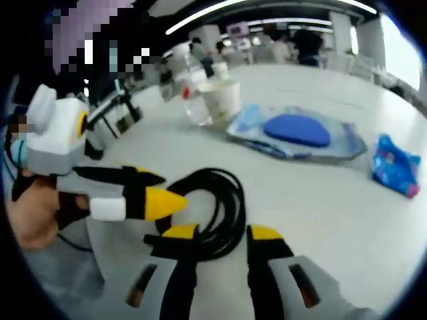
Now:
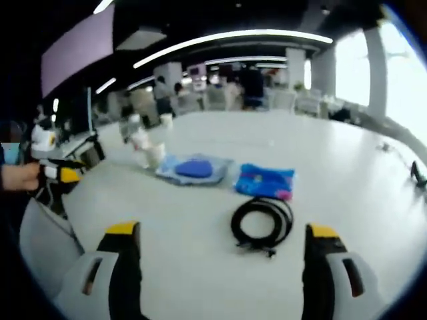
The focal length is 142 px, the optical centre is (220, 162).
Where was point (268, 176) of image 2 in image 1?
[399, 159]
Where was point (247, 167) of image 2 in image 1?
[385, 141]
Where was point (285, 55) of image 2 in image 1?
[329, 18]
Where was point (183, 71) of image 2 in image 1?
[221, 33]
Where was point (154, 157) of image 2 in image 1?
[222, 106]
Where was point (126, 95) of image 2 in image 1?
[162, 62]
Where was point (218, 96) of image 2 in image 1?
[266, 55]
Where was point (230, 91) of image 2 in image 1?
[279, 49]
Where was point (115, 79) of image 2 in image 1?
[148, 49]
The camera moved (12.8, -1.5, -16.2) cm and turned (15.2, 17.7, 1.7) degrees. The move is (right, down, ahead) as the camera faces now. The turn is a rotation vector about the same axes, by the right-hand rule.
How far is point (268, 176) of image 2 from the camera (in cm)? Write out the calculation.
Match in image 1: (399, 159)
Lens distortion: too large to triangulate
Depth by eye ≈ 31.7 cm
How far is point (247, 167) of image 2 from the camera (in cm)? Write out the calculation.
Match in image 1: (385, 141)
Lens distortion: too large to triangulate
Depth by eye ≈ 32.3 cm
